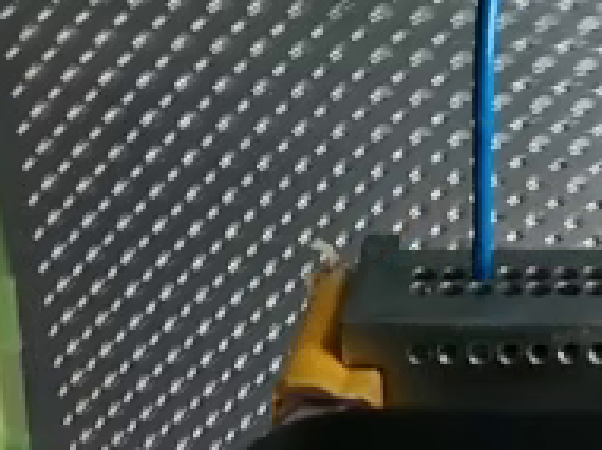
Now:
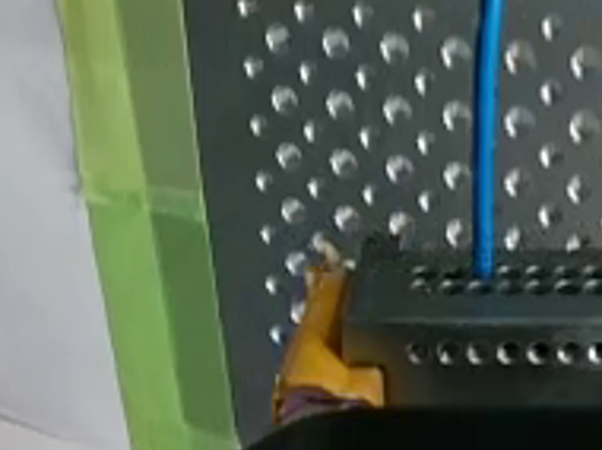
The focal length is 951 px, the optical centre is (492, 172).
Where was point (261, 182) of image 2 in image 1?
[20, 88]
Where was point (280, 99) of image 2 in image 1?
[27, 34]
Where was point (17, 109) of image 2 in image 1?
out of view
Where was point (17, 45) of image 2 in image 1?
out of view
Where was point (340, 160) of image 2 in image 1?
[73, 70]
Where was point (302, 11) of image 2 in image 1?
out of view
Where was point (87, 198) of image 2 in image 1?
out of view
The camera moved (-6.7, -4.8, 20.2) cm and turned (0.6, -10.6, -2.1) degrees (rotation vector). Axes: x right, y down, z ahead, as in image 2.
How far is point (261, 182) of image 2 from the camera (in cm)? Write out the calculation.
Same point in image 1: (20, 88)
Lens distortion: small
Without the rotation = (20, 88) rotated by (-0.6, 10.6, 2.1) degrees = (226, 91)
Shift in y = 91 − 182 = -91 px
Pixels from centre = 91 − 172 = -81 px
Depth = (focal length × move down − pixels from centre × move ahead) ÷ shift = (951 × (-4.8) − (-81) × 20.2) ÷ (-91) = (-4564.8 − (-1636.2)) ÷ (-91) = -2928.6 ÷ (-91) = 32.2 cm
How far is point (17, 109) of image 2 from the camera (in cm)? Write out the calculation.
Same point in image 1: out of view, so can't triangulate
Estimated depth ≈ 34.6 cm
